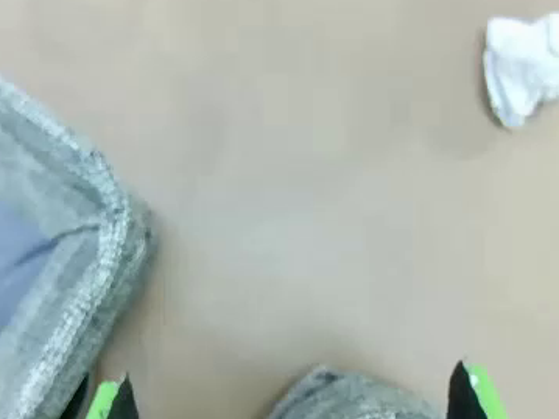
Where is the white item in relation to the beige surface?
The white item is lying on the beige surface.
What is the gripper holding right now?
Nothing visible
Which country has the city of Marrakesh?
Morocco
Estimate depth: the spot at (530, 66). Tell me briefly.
0.272m.
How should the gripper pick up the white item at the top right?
Pinch it gently from above
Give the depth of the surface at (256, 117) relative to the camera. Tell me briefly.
About 0.264m from the camera.
